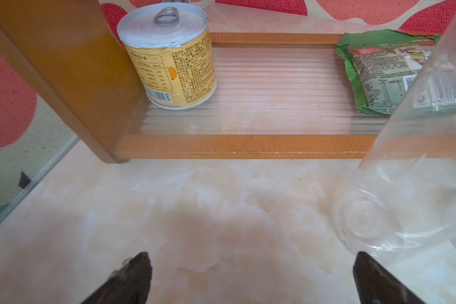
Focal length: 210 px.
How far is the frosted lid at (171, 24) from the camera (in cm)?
17.7
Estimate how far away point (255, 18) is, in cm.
36.0
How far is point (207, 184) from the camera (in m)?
0.176
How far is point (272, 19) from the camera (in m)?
0.360
